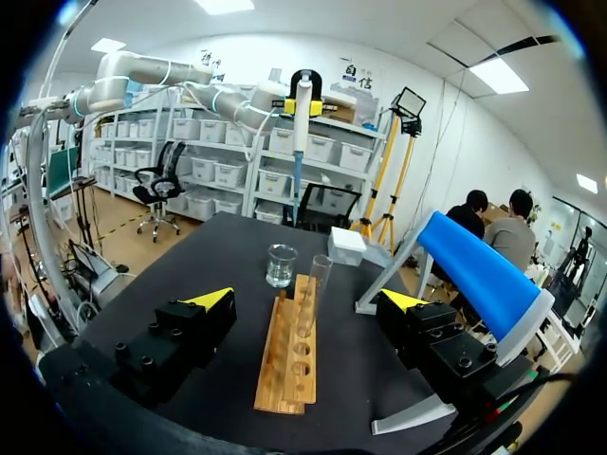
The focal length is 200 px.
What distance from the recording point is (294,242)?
672 millimetres

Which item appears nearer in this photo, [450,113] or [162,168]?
[162,168]

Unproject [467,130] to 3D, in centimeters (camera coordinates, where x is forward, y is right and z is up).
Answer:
(192.0, 224.8, 129.5)

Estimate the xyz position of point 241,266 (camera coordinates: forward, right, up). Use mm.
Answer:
(479, -167, -113)

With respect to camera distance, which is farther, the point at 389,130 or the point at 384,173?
the point at 384,173

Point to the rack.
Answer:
[286,360]

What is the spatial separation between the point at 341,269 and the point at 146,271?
0.528 meters

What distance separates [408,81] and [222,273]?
2761mm

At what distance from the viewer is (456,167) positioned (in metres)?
2.122

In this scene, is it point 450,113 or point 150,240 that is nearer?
point 150,240

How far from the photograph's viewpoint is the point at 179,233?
1.819 metres

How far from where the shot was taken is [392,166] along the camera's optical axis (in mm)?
2183

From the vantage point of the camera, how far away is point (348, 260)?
23.57 inches

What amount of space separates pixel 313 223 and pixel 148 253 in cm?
153.4

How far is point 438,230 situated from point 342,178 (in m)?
1.960

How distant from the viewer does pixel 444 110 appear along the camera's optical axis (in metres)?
1.872

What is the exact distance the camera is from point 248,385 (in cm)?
20.9

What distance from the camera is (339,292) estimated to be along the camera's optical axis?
470 mm
